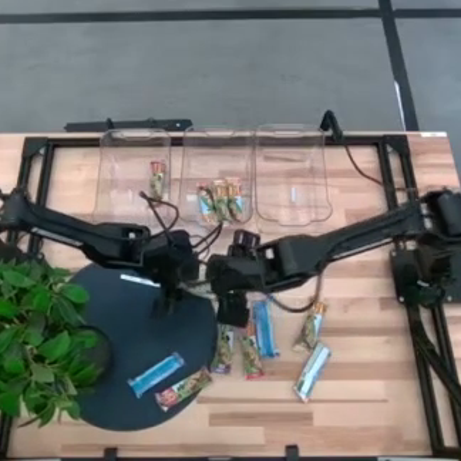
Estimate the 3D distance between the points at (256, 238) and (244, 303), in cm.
12.9
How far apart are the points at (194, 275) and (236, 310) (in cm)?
10.5
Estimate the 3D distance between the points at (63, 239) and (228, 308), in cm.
32.1
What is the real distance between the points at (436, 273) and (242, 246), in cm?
38.2
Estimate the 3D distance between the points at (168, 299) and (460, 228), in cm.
52.7
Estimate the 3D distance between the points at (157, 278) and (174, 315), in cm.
7.9
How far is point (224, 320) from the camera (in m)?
0.837
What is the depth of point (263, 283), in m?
0.735
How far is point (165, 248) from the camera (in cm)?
80.3
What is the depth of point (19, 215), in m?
0.682
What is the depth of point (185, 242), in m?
0.839
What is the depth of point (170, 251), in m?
0.799
